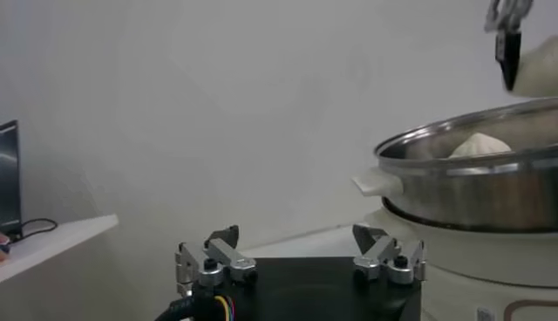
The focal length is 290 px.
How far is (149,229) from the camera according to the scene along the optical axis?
75.7 centimetres

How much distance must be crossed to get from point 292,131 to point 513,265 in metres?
0.502

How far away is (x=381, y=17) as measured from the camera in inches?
25.00

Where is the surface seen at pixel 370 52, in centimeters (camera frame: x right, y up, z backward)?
(20.2, 25.1, -65.0)

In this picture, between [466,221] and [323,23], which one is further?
[323,23]

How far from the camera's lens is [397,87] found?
0.662 m

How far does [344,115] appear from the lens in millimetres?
679

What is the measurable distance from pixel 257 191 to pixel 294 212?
4.23 inches

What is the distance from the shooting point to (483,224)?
0.258m

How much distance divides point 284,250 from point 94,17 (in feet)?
2.319

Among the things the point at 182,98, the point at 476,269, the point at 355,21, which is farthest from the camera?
the point at 182,98

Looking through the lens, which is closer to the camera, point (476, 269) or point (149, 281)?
point (476, 269)

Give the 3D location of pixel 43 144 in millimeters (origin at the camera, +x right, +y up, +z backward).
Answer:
(-614, 49, -730)

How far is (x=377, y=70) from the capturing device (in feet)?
2.154

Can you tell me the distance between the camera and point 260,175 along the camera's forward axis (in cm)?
71.6

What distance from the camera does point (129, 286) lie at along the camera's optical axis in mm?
794

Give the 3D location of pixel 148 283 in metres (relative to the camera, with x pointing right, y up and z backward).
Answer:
(-0.369, -0.332, -0.788)

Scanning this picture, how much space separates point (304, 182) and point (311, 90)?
0.224 m

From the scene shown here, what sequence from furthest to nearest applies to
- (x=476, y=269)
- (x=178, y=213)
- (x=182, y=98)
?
1. (x=178, y=213)
2. (x=182, y=98)
3. (x=476, y=269)

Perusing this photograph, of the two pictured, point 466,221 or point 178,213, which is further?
point 178,213

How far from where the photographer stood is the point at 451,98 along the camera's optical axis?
65.9cm

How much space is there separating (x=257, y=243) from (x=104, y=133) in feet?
1.575

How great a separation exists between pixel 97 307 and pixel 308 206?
675mm
